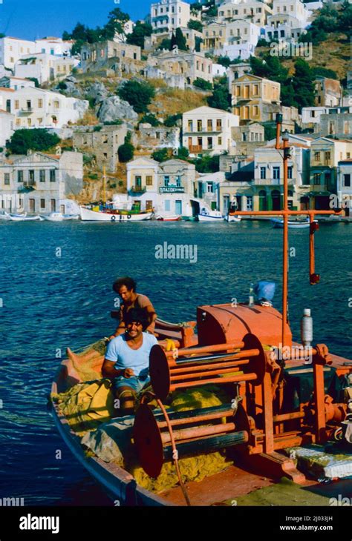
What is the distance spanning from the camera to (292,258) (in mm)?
47844

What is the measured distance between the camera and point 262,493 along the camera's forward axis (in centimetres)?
790

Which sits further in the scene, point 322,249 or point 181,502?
point 322,249

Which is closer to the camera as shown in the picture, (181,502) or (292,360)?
(181,502)

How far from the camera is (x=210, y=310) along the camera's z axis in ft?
34.0

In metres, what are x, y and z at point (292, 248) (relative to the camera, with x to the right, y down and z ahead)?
(8.09, -1.52, 48.03)

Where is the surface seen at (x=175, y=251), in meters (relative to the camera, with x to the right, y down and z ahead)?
(-0.03, -1.39, 51.06)

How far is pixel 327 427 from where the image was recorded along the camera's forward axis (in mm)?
8898

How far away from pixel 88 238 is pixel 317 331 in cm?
4463

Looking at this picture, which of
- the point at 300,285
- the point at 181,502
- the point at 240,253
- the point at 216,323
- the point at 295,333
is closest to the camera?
the point at 181,502

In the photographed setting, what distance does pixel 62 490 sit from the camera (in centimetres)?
1039

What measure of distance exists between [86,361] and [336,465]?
19.7 ft

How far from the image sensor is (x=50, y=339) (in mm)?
20953

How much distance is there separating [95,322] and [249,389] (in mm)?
16274

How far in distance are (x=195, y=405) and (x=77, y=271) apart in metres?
32.4

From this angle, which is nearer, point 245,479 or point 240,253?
point 245,479

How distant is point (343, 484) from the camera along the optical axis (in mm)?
8094

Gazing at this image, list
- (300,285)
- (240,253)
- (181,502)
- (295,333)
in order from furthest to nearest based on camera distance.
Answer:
(240,253) → (300,285) → (295,333) → (181,502)

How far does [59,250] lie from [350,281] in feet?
77.9

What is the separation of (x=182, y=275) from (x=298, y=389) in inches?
1156

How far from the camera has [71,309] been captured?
27.2 m

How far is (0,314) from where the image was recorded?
25531 mm

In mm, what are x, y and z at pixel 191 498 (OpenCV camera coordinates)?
(176, 2642, 8031)
